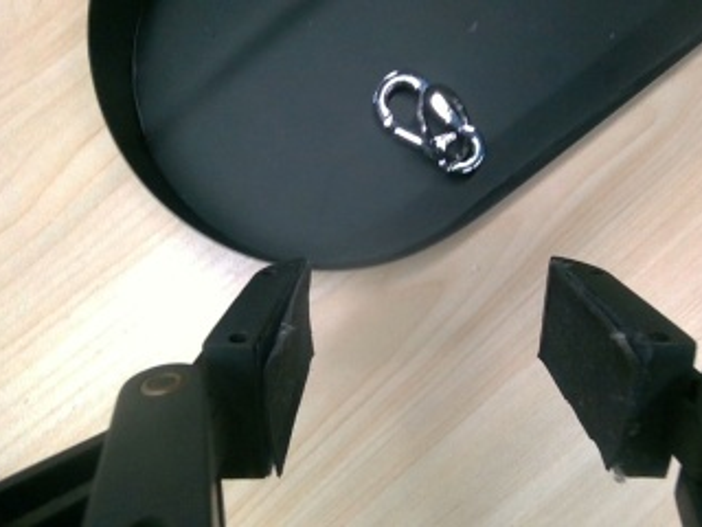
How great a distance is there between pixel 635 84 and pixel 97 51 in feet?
0.658

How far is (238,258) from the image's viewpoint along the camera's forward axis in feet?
0.613

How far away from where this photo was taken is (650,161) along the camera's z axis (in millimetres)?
187

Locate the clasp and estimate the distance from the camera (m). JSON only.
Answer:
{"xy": [428, 121], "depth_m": 0.184}

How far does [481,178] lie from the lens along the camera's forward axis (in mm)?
186

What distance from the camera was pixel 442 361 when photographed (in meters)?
0.188

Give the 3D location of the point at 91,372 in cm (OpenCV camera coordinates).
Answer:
(-9.8, 4.1, 18.7)

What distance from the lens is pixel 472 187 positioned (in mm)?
186

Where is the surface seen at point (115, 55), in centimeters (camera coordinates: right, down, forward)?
(-8.3, -7.3, 17.3)

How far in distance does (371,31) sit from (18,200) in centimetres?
14.8

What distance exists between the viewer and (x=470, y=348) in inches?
7.39

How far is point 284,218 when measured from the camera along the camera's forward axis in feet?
0.610

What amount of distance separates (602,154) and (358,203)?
10.1 cm

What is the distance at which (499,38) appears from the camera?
18.5 centimetres

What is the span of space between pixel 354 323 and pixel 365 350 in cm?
1.1
